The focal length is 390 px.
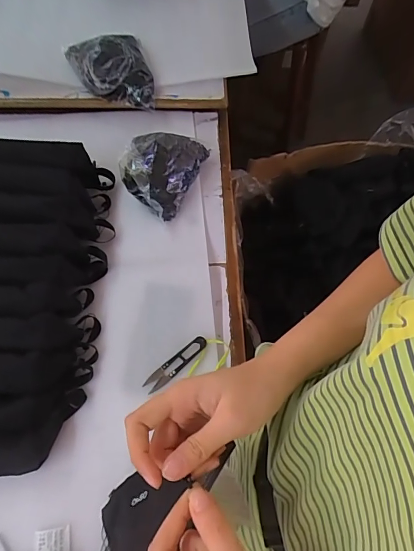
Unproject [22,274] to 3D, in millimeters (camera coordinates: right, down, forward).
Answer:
(-244, -1, 507)

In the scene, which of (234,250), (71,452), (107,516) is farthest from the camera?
(234,250)

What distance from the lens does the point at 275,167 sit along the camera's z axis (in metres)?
0.992

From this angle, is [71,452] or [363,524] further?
[71,452]

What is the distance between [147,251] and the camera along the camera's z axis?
615 mm

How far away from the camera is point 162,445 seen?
268 mm

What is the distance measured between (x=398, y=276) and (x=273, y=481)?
0.207m

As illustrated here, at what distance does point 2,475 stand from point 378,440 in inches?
17.39

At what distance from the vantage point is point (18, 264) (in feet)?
1.683

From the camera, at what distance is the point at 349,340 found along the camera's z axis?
0.336 meters

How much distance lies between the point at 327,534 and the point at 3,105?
78.8 centimetres

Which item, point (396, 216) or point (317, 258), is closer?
point (396, 216)

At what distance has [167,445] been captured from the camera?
27.0 cm

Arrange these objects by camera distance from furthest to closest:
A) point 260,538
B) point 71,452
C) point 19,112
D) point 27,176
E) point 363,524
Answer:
point 19,112, point 27,176, point 71,452, point 260,538, point 363,524

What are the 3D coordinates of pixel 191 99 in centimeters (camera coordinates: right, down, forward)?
(-2.8, -32.1, 72.3)

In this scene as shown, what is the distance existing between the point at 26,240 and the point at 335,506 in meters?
0.470

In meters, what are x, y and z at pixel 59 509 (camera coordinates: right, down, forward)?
(-0.176, 0.281, 0.452)

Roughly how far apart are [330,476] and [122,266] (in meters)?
0.431

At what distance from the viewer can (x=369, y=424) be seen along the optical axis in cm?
22.4

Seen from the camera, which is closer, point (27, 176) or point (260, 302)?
point (27, 176)

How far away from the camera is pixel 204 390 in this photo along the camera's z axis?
271mm

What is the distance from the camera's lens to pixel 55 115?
2.349 feet

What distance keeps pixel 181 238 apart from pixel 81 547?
0.438 metres
